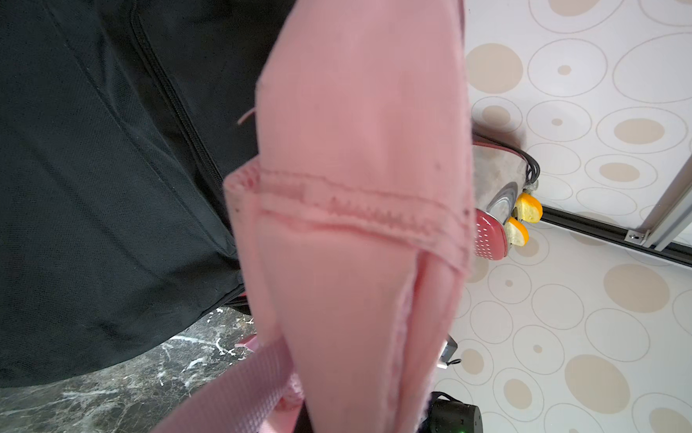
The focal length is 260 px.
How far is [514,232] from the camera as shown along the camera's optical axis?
0.55 metres

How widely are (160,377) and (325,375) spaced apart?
1.232 feet

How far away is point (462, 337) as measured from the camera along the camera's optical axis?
753mm

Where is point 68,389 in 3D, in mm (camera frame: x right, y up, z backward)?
(-283, -165, -269)

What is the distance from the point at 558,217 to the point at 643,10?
1.731 feet

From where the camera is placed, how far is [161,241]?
237 mm

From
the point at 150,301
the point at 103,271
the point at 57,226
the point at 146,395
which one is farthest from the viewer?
the point at 146,395

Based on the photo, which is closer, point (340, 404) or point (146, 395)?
point (340, 404)

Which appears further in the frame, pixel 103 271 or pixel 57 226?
pixel 103 271

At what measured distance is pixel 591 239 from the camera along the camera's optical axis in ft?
2.28

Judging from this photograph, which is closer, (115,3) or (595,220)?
(115,3)

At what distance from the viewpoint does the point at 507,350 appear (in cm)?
68.8

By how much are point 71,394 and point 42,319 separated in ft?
0.50

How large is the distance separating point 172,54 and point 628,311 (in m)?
0.95

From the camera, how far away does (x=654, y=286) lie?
59.9 cm

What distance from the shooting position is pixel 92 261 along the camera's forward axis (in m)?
0.20

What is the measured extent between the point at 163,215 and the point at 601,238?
0.93 m

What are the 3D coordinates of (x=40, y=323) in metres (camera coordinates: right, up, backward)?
(-0.213, -0.070, -0.184)

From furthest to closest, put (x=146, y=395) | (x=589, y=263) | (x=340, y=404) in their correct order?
(x=589, y=263) → (x=146, y=395) → (x=340, y=404)

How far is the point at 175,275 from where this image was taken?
0.826 ft

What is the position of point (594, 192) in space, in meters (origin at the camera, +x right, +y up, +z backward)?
(0.577, 0.053, -0.602)

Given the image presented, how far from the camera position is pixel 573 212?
0.70 metres

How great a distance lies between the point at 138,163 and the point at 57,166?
0.04 meters
